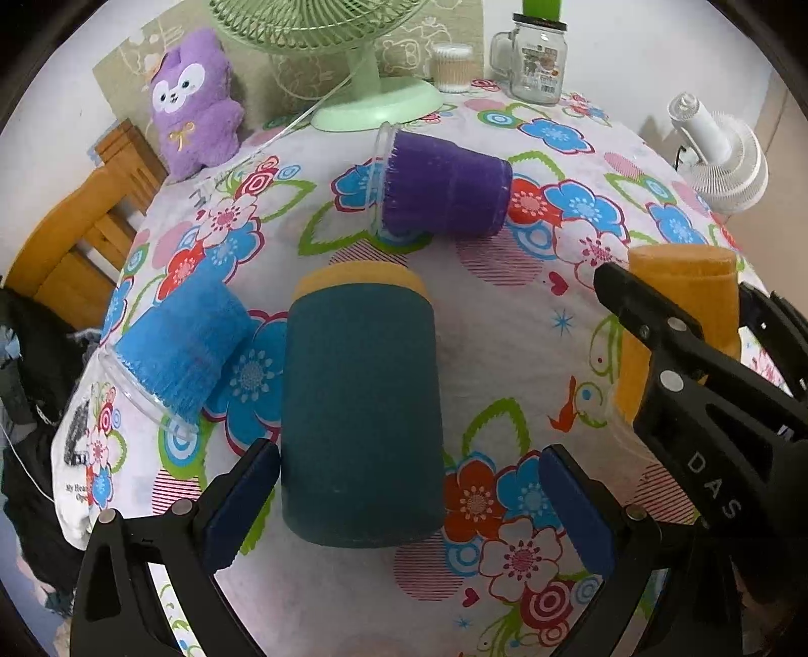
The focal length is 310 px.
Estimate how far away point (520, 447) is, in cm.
14.0
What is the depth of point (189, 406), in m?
0.134
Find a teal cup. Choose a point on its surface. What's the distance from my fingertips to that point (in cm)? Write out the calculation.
Where the fingertips would meet: at (406, 432), depth ≈ 13.1 cm
Teal cup: at (361, 404), depth ≈ 10.3 cm
Forward = object depth − fingertip depth = 10.3 − 13.1 = -2.8 cm
Right of the fingertips ≈ -1.5 cm
Down from the fingertips ≈ -1.7 cm
Distance = √(forward² + right² + down²) = √((-2.8)² + (-1.5)² + (-1.7)²) = 3.6 cm
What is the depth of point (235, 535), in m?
0.069
